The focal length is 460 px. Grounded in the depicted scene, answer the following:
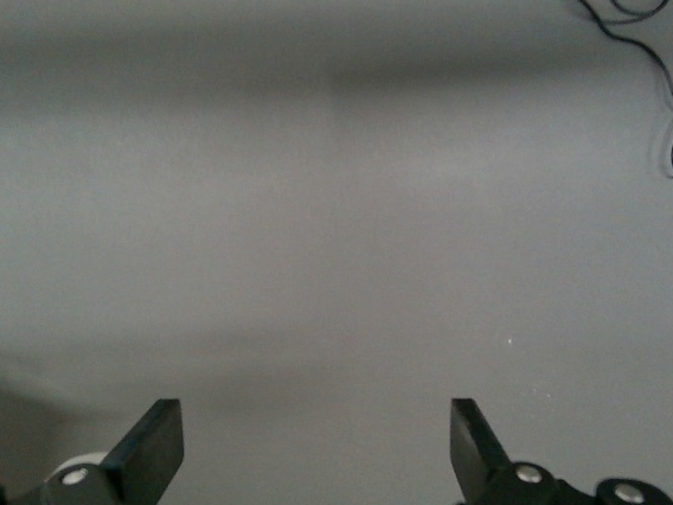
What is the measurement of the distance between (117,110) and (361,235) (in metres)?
0.330

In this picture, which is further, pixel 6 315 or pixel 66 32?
pixel 6 315

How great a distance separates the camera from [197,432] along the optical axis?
0.595 meters

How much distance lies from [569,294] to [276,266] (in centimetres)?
35.7

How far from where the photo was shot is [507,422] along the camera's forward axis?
575mm

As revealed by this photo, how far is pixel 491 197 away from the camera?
0.542 meters

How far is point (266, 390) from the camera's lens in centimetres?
58.4

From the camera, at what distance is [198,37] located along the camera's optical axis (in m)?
0.535

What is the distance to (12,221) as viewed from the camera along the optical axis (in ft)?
1.876

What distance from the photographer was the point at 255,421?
59.0cm

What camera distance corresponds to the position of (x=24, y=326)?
588 millimetres

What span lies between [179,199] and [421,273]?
30.7 centimetres

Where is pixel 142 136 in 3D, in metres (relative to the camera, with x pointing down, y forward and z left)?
(-0.139, 0.552, 0.234)

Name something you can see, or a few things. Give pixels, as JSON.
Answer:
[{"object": "cable", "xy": [666, 74]}]

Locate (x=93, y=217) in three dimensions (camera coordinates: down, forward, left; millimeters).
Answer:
(-43, 566, 302)

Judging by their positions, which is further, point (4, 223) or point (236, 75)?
point (4, 223)

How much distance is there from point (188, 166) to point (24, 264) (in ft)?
0.822

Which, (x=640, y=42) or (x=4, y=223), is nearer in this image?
(x=640, y=42)
